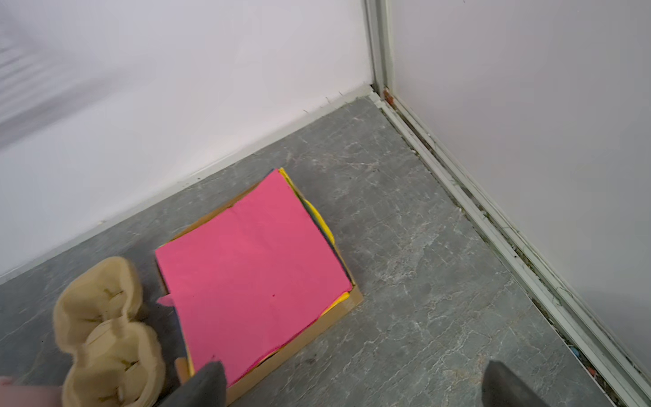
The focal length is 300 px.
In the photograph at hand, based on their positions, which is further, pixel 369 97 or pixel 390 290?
pixel 369 97

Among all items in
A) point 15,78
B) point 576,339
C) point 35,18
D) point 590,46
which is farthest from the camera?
point 15,78

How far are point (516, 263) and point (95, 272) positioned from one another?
0.571 metres

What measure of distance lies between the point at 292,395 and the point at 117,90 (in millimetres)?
444

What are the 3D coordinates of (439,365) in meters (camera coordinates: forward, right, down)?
(0.327, 0.130, 0.171)

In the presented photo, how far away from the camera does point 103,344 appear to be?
38.6cm

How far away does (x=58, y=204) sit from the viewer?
527 mm

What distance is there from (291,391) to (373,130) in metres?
0.390

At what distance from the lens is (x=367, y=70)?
0.577 metres

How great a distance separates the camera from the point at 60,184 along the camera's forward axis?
50.6 cm

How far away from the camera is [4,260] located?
0.551 metres

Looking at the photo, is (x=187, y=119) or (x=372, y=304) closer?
(x=372, y=304)

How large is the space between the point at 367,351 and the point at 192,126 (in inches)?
16.76

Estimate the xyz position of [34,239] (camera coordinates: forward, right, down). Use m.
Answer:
(0.548, -0.484, 0.058)

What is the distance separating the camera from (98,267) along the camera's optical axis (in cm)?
45.0

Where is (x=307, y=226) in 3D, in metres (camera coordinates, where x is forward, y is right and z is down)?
(0.390, -0.021, 0.028)

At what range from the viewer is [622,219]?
0.256 meters

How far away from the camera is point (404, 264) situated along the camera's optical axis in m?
0.394

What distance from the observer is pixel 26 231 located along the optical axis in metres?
0.534

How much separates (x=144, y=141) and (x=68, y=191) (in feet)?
0.466

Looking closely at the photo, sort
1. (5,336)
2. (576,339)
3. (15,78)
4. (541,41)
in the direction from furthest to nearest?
(5,336)
(15,78)
(576,339)
(541,41)

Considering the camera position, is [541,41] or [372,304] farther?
[372,304]

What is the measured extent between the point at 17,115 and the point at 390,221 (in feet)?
1.665
